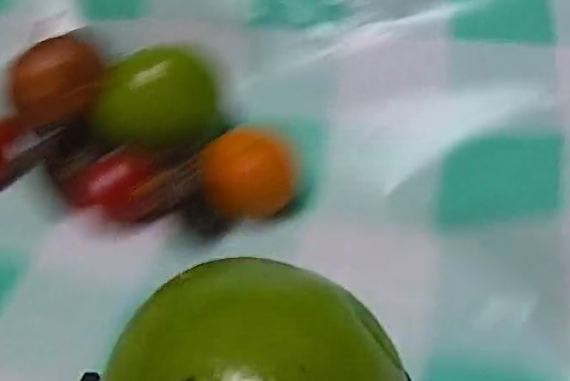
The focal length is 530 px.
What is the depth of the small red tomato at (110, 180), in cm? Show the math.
Real size ~ 2.8 cm
Edges: (100, 208), (122, 149)
Apparent size = sqrt((122 - 100)**2 + (208 - 149)**2) = 63 px
Depth = focal length * real size / apparent size = 530 * 2.8 / 63 = 23.6 cm
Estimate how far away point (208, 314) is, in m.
0.08
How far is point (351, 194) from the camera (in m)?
0.23
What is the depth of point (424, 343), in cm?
18.4
